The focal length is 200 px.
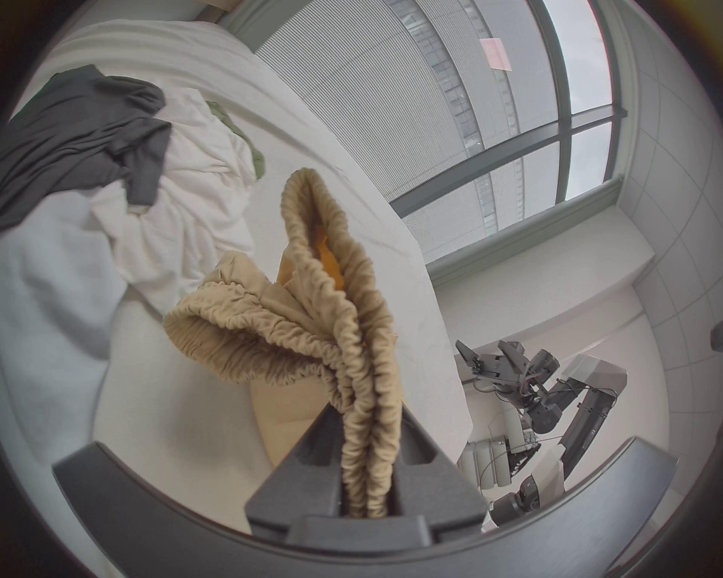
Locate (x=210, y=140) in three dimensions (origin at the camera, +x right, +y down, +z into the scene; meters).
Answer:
(-0.159, -0.158, 0.142)

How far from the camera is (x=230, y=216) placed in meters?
0.17

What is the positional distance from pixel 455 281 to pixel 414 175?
4.022ft

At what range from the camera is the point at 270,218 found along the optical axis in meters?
0.26

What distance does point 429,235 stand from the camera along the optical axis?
1.67 meters

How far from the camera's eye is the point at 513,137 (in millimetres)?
945

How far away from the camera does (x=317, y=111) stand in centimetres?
83.2

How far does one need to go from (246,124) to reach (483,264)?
2.13 m

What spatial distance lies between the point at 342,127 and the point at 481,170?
95.4 cm

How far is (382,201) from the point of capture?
105.6 centimetres

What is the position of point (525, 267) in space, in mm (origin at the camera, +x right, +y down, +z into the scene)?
(1695, -230, 1633)

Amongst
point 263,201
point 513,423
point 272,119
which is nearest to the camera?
point 263,201

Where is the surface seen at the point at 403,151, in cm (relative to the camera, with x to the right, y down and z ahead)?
(28.2, -90.7, 109.8)

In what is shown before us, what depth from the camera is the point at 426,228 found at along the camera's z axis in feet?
5.30

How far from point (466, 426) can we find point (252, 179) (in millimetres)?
1189

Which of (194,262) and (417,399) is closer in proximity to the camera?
(194,262)

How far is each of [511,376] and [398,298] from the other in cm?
36.8

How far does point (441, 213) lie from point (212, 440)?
174.6cm

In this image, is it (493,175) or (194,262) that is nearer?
(194,262)

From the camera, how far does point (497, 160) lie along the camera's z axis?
101.3 centimetres

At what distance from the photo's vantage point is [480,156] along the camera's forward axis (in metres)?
1.08

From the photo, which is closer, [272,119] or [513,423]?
[272,119]

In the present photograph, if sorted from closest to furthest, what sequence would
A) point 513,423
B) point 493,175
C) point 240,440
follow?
point 240,440 → point 493,175 → point 513,423
